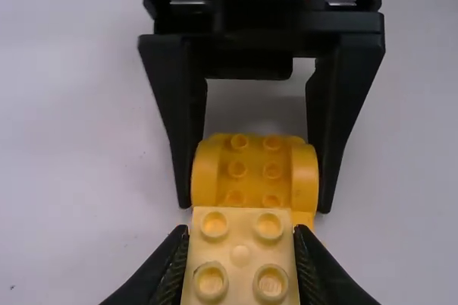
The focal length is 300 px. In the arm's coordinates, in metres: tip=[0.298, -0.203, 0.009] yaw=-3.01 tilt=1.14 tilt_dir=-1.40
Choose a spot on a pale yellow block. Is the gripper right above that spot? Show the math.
Pale yellow block: pixel (241, 256)
Where the gripper would land: (238, 242)
Error right in the picture ≈ 0.001 m
Error up in the picture ≈ -0.005 m
Picture right, in the arm's axes = (cos(yaw), sin(yaw)) = (cos(-3.01), sin(-3.01)) = (-0.991, -0.131)
Picture up, in the arm's axes = (-sin(yaw), cos(yaw)) = (0.131, -0.991)
Move = error right × picture right + error up × picture up = 0.001 × (-0.991, -0.131) + (-0.005) × (0.131, -0.991) = (-0.002, 0.005) m
Target = tip + move = (0.298, -0.203) + (-0.002, 0.005) = (0.296, -0.198) m
Length of the move = √((-0.002)² + 0.005²) = 0.005 m
Lined up (within 0.02 m)? 0.005 < 0.02, so yes
